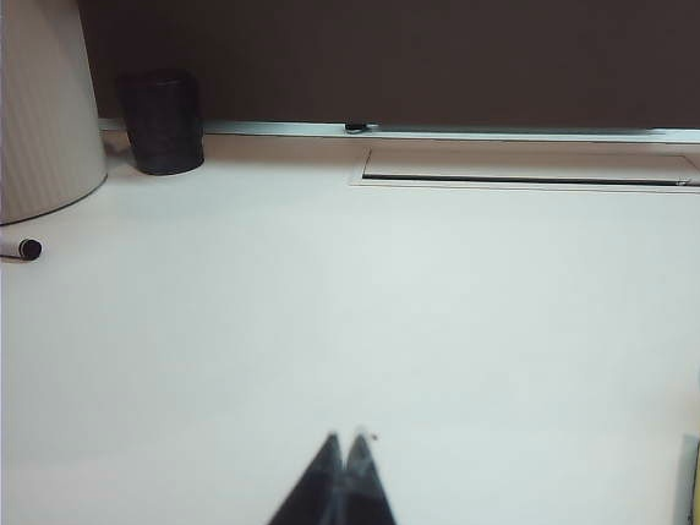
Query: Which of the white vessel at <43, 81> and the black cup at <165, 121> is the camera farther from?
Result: the black cup
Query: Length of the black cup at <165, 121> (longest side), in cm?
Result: approx. 10.9 cm
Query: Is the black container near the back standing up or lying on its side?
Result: Standing upright
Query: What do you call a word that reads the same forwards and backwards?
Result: A palindrome
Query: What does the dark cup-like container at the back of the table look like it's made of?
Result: Probably plastic
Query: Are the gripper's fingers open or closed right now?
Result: The gripper looks closed, or very nearly so, with its two tips together.
